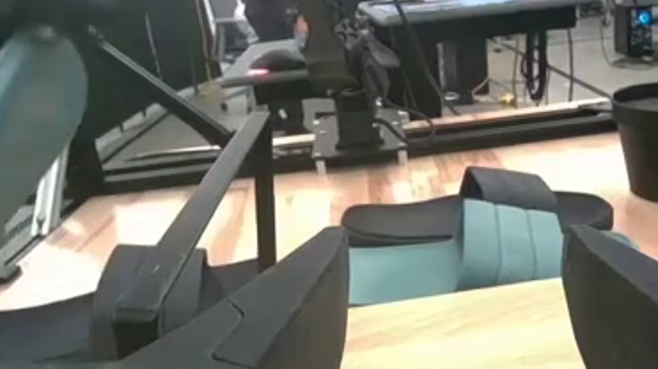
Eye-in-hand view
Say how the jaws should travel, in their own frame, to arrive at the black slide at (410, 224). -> Move 0.004 metres left, 0.184 metres down and 0.356 metres forward.
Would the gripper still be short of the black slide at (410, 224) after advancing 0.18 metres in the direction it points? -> Yes
